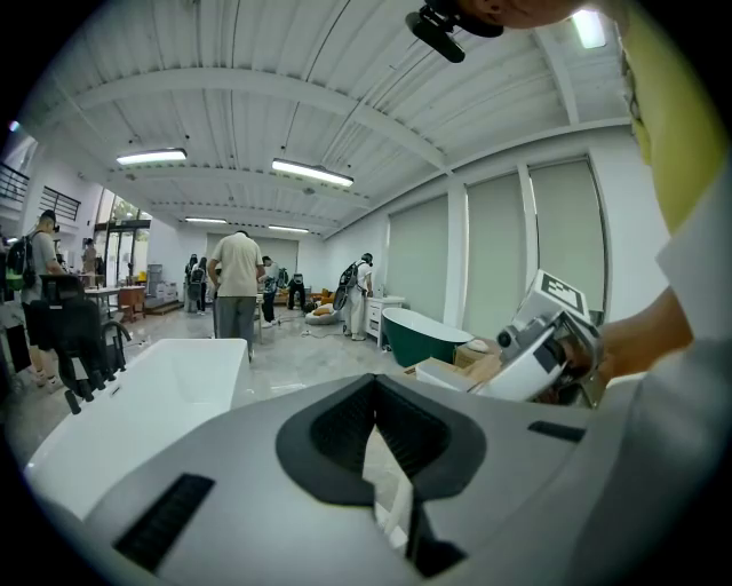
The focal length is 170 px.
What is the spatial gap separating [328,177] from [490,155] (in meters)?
2.229

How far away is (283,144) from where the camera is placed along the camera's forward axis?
178.9 cm

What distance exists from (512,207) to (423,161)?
4.666 ft

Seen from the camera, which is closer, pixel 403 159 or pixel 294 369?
pixel 294 369

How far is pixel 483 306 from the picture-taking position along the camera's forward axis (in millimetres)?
2024

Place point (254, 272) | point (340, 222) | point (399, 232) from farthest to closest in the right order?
point (340, 222) → point (399, 232) → point (254, 272)

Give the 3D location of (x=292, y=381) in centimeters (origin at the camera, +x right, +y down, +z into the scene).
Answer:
(-79.0, 92.0, 156.5)

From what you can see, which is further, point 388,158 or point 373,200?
point 373,200

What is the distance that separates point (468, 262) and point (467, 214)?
2.247 ft

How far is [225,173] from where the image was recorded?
2.087m

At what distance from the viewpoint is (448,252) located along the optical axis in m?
2.275

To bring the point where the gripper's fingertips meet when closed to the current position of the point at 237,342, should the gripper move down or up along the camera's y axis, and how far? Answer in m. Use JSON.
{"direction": "down", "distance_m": 0.324}

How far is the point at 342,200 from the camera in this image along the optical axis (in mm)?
3313

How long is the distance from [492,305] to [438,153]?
212.0 cm

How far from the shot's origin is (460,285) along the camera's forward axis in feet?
7.074

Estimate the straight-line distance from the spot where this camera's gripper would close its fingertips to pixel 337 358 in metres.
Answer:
2.342

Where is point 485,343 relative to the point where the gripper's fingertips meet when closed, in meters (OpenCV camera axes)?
(1.052, 0.424, 1.265)

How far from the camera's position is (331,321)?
393.1 centimetres

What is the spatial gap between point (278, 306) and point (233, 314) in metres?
4.396

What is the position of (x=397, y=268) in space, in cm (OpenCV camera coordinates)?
(55.9, -47.1, 341.2)

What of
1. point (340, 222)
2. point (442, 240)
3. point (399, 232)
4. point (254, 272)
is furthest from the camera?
point (340, 222)

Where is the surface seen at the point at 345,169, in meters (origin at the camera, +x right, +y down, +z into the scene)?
(-0.394, -2.042, 2.528)

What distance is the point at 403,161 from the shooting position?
2236 millimetres

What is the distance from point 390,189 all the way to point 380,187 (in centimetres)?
21.5

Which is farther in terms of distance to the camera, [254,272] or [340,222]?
[340,222]

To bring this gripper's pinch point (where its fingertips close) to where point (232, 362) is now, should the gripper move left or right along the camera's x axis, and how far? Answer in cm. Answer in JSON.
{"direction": "left", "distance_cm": 79.1}

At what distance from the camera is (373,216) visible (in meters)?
3.920
